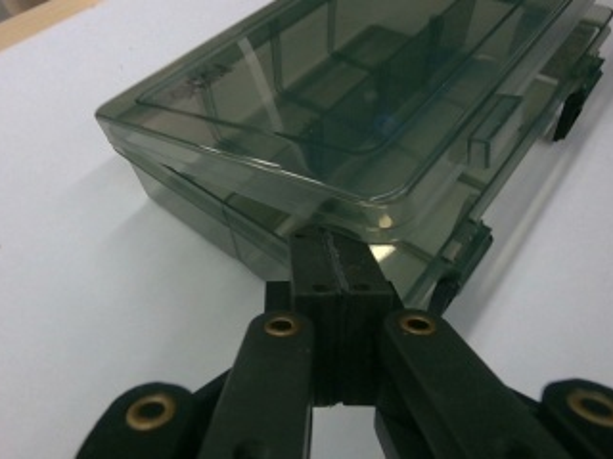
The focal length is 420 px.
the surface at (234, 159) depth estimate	110 mm
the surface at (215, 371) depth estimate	142 mm
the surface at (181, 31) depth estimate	285 mm
